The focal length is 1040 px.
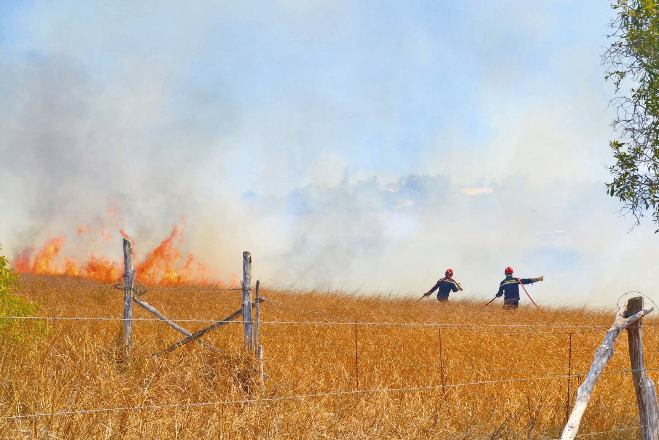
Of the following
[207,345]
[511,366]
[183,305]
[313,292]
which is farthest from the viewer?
[313,292]

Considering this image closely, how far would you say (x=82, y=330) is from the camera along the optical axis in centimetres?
1728

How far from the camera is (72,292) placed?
31516mm

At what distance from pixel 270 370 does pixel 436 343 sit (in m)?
6.37

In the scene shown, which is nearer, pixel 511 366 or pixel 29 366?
pixel 29 366

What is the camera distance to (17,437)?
9.09 metres

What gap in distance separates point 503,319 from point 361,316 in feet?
16.9

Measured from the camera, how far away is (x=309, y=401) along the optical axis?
42.6 feet

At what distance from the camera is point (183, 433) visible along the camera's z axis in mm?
9992

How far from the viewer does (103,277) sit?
40.5m

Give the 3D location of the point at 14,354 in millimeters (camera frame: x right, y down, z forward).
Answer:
(-3933, 1671, 13023)

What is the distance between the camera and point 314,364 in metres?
17.3

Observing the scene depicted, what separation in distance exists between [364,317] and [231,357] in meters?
13.4

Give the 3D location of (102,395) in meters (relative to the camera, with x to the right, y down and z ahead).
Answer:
(-2.42, 1.87, 11.13)

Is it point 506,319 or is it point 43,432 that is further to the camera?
point 506,319

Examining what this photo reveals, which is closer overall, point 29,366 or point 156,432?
point 156,432

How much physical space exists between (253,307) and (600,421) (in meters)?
18.7

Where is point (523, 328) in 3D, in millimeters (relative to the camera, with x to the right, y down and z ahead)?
(4873, 2726, 26234)

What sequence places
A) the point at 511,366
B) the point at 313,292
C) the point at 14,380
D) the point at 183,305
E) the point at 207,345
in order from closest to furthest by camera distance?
the point at 14,380 < the point at 207,345 < the point at 511,366 < the point at 183,305 < the point at 313,292

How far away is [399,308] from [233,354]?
18798 millimetres

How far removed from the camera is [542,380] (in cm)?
1694

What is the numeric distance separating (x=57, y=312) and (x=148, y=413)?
40.8ft

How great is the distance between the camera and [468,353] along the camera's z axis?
2072cm
